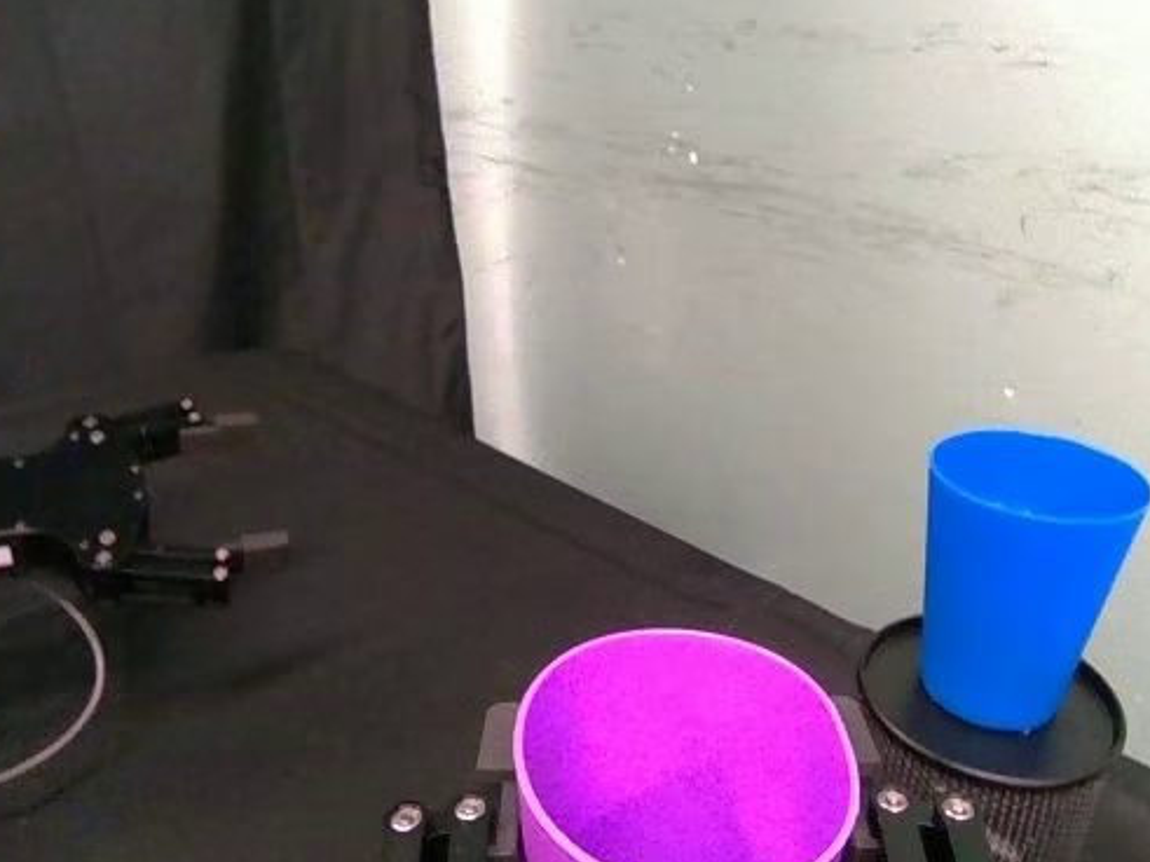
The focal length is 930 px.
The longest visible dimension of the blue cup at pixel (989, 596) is 0.096 m.
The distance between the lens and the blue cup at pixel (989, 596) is 0.271 m.
